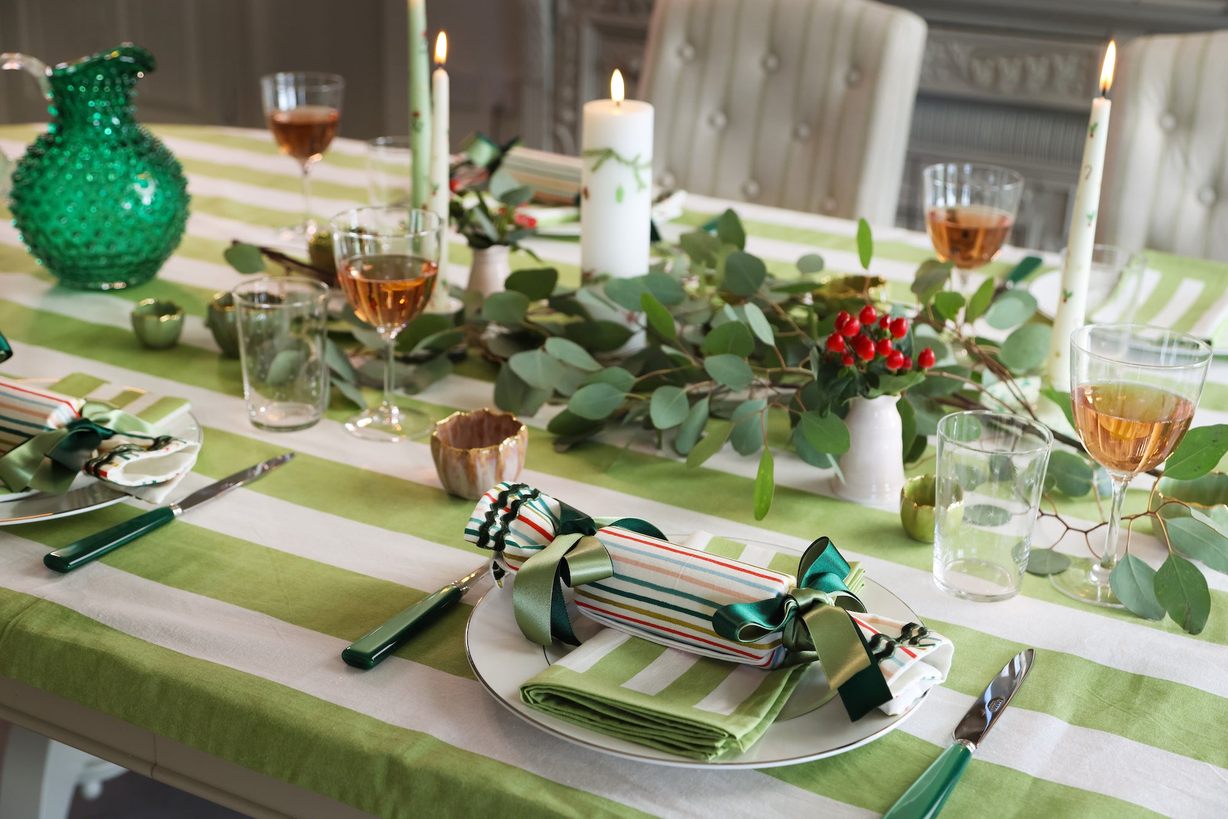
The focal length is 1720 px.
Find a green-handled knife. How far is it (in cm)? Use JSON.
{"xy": [151, 518], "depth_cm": 119.4}
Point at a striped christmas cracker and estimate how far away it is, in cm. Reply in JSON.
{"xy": [637, 578], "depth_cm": 102.2}
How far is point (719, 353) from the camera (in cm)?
132.7
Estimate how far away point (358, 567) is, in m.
1.16
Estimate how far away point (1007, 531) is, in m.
1.16
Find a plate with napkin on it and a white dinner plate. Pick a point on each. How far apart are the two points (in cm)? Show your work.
Plate with napkin on it: pixel (697, 686), depth: about 98.1 cm
White dinner plate: pixel (770, 751), depth: about 94.2 cm
Difference across the image: about 4.8 cm
Depth difference = 98.1 - 94.2 = 3.9 cm
Distance = sqrt(difference across the image^2 + depth difference^2) = sqrt(4.8^2 + 3.9^2) = 6.2 cm
